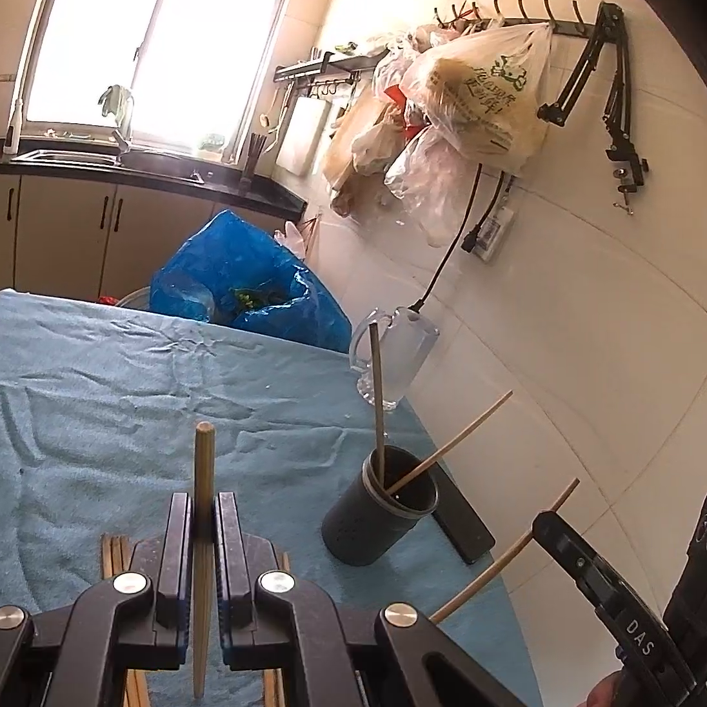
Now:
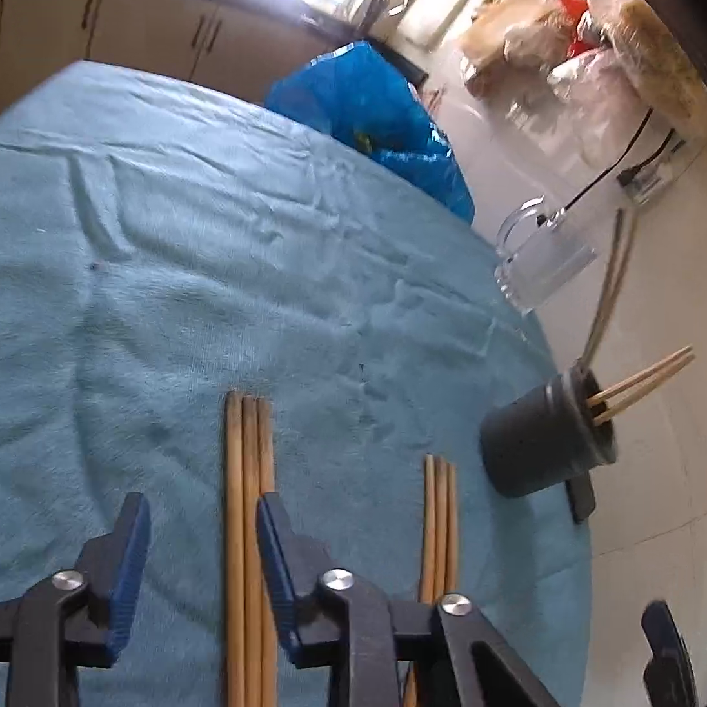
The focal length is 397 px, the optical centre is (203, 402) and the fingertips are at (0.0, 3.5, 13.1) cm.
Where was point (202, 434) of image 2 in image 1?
[89, 559]
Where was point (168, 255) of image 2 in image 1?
[65, 457]
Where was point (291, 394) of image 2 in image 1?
[147, 530]
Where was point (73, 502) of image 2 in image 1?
[22, 598]
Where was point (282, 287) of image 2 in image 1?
[140, 464]
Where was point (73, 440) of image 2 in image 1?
[19, 567]
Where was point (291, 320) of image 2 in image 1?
[146, 485]
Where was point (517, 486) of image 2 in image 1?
[366, 556]
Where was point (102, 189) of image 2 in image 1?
[22, 415]
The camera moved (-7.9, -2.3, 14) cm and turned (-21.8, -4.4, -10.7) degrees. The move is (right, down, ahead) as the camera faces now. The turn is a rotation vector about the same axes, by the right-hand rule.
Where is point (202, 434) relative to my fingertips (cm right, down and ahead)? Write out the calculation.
In image 1: (89, 559)
Lens distortion: too large to triangulate
Depth ≈ 18.2 cm
Right of the camera = (x − centre x) × depth / focal length = (202 − 203) × 18.2 / 397 = 0.0 cm
Down from the camera = (y − centre y) × depth / focal length = (434 − 402) × 18.2 / 397 = 1.5 cm
From the fingertips = (right, down, depth) − fingertips = (0.0, 1.5, 18.2) − (0.0, 3.5, 13.1) = (0.0, -2.0, 5.1) cm
Would the fingertips close on that exact spot? no
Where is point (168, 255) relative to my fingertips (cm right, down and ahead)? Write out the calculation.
In image 1: (65, 457)
Lens distortion: too large to triangulate
Depth ≈ 22.2 cm
Right of the camera ≈ -2.1 cm
Down from the camera ≈ -8.6 cm
From the fingertips = (right, down, depth) − fingertips = (-2.1, -8.6, 22.2) − (0.0, 3.5, 13.1) = (-2.1, -12.1, 9.1) cm
Would the fingertips close on that exact spot? no
